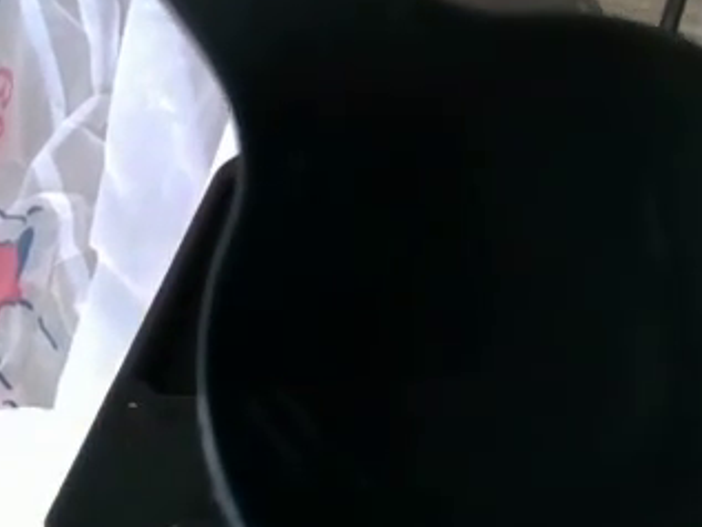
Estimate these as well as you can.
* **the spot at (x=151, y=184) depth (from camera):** 277 mm
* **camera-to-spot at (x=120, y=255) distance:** 286 mm
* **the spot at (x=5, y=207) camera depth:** 310 mm
